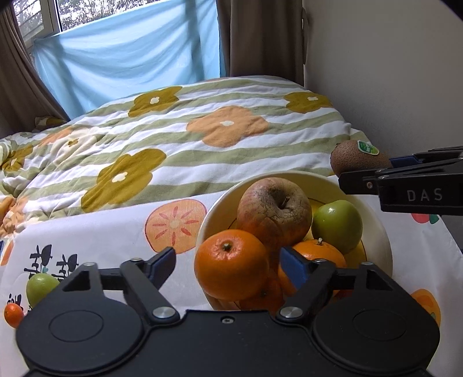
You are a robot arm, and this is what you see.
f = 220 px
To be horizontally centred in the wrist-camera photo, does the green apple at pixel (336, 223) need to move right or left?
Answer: Left.
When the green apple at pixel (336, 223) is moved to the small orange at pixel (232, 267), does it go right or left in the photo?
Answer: Left.
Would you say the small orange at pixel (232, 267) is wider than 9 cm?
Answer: No.
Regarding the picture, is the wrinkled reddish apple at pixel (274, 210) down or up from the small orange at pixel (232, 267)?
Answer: Up.
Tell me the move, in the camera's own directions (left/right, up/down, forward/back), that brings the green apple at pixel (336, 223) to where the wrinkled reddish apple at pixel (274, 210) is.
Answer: 6.3 cm left, 1.3 cm up, 0.3 cm back.
